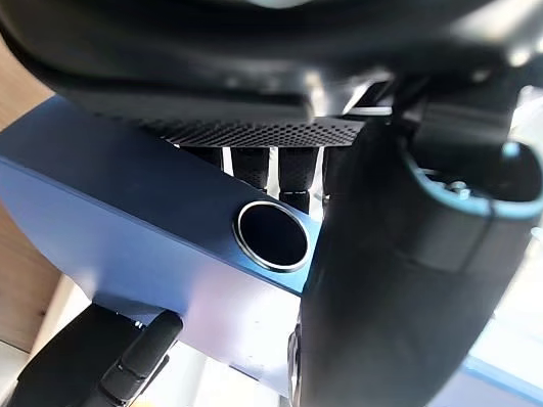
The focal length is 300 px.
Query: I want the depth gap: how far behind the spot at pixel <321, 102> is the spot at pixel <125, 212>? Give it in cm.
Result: 2.7 cm.
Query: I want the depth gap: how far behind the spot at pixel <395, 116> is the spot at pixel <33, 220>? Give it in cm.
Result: 4.6 cm.
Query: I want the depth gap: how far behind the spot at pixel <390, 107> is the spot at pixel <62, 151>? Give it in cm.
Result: 2.5 cm.
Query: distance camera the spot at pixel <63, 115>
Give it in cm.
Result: 9.1 cm.
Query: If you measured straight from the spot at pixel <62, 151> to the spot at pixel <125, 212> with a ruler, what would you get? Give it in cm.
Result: 2.4 cm.
